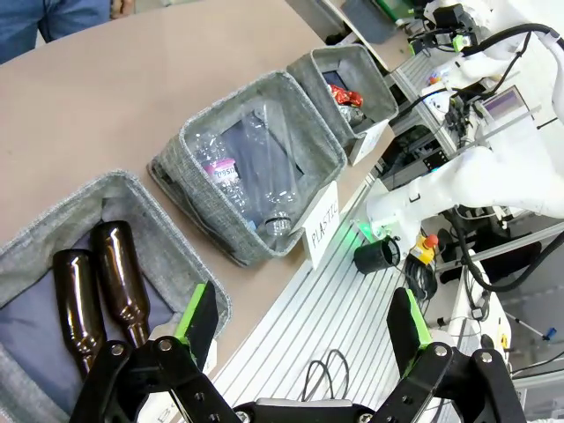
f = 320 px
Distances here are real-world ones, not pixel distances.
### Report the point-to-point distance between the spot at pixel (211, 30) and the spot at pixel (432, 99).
1428 millimeters.

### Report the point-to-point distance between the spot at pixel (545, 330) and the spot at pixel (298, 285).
3033 millimeters.

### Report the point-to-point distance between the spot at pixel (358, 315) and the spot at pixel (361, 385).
190 millimeters.

